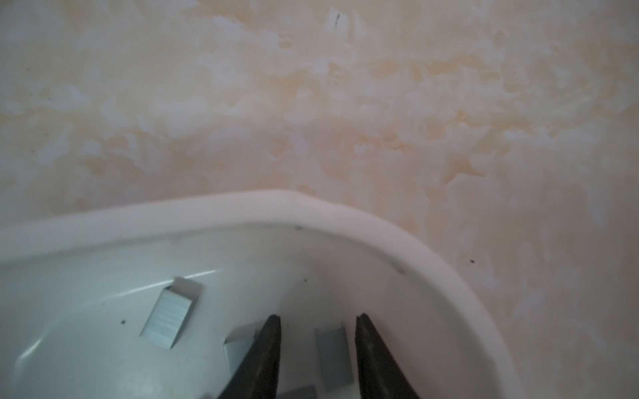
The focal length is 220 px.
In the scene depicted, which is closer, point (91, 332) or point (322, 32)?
point (91, 332)

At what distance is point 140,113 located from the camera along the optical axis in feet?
0.33

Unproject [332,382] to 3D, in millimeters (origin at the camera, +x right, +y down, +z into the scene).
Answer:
(7, 76, 99)

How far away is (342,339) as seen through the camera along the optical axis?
102mm

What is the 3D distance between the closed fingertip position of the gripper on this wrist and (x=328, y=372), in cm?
2.3

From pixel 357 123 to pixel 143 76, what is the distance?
0.337ft

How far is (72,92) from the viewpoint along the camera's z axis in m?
0.10

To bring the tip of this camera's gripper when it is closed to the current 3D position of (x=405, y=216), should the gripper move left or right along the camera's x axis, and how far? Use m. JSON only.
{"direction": "right", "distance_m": 0.047}

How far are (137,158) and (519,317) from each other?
0.20 m

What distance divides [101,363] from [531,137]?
0.782ft

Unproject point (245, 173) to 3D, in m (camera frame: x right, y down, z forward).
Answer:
(-0.034, -0.011, 0.105)

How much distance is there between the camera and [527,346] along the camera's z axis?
119 mm

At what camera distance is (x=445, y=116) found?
0.13m

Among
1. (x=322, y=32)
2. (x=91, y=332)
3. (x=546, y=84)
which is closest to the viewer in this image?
(x=91, y=332)

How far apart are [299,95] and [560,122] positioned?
16.3 centimetres

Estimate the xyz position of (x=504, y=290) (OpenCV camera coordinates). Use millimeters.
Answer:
(101, 46, 121)

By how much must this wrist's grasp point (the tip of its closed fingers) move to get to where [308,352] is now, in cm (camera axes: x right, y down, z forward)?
(-0.3, 1.3, 0.4)

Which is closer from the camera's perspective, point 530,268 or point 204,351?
point 204,351

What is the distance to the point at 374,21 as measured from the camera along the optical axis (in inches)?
4.91

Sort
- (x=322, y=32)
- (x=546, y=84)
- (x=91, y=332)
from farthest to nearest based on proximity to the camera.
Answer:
(x=546, y=84)
(x=322, y=32)
(x=91, y=332)

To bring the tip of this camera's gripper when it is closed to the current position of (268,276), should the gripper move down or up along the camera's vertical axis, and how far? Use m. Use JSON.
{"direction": "up", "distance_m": 0.018}

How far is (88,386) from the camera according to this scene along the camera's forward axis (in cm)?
8.6

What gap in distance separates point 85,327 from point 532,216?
0.22 meters

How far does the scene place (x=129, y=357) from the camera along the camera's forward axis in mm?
88

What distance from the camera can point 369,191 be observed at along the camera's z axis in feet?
0.37

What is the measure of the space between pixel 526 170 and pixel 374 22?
119mm

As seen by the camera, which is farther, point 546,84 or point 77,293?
point 546,84
